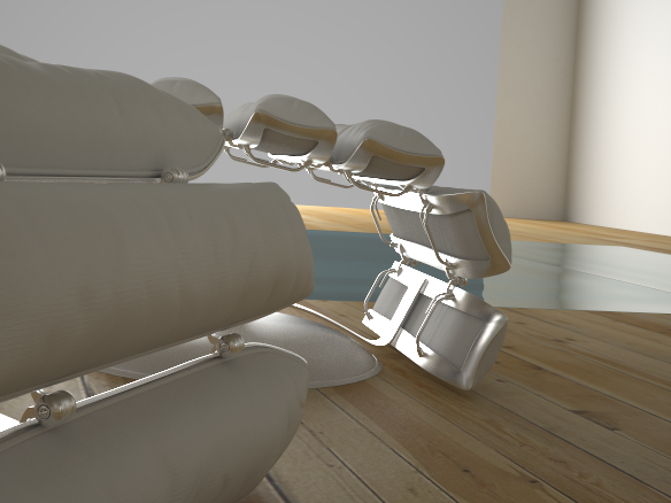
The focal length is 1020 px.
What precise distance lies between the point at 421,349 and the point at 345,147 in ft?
1.08

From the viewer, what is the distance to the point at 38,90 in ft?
2.43

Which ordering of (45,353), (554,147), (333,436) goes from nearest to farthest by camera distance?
(45,353) < (333,436) < (554,147)

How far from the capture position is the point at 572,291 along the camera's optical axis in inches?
122

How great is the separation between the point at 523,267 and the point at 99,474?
3.23 metres

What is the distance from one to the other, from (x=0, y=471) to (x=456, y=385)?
993 mm

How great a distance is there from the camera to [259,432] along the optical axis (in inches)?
34.5

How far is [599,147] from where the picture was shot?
7.86 meters

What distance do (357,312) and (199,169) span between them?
1311 mm

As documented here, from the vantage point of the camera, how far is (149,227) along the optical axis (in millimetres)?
678

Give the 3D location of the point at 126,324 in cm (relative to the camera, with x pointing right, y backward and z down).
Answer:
(-13, -64, 5)

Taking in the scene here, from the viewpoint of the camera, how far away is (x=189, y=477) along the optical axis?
2.46 feet

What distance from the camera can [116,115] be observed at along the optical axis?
0.84 meters

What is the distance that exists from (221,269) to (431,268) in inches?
107

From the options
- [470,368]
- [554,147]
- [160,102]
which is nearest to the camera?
[160,102]

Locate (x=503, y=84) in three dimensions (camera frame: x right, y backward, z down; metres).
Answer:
(1.31, -8.04, -1.31)

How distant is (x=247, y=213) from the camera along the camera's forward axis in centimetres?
85

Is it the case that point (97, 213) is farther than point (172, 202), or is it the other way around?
point (172, 202)

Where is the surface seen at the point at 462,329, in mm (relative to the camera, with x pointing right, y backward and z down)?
(185, -1539, 112)

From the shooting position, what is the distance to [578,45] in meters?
8.17

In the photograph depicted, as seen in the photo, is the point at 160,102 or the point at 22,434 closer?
the point at 22,434

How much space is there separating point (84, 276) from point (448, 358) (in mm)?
1010

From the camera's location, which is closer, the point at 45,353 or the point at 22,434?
the point at 45,353
